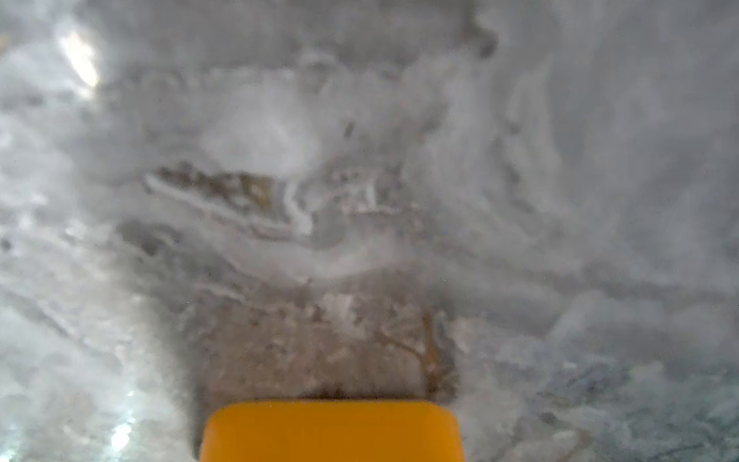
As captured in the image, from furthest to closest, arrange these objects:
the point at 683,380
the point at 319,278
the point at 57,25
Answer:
the point at 683,380 → the point at 319,278 → the point at 57,25

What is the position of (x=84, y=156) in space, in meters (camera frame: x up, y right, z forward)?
(0.007, -0.030, 0.044)

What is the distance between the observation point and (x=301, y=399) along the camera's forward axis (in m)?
0.08

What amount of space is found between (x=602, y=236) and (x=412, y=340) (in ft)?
0.10

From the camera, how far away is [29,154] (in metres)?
0.04

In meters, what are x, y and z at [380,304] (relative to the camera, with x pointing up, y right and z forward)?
(-0.010, 0.001, 0.066)

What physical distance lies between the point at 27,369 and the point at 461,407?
3.07 inches

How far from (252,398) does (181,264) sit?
33 millimetres

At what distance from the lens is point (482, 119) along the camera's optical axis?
49mm

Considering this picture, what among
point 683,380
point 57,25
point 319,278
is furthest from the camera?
point 683,380

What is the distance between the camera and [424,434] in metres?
0.08

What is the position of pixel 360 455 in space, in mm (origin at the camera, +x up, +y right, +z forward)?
(-35, -2, 72)

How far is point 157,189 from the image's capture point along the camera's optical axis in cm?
4.8

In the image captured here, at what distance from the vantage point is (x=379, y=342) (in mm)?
72

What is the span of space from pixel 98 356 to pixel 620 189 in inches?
3.04

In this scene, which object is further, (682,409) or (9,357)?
(682,409)

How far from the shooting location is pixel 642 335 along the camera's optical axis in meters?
0.08

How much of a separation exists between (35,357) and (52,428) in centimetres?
2.2

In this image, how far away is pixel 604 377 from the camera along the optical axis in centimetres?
9.0

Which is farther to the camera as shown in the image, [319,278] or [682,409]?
[682,409]

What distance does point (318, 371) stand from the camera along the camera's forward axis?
75 mm

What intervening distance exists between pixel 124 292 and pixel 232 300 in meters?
0.01

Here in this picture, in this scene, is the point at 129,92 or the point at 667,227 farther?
the point at 667,227
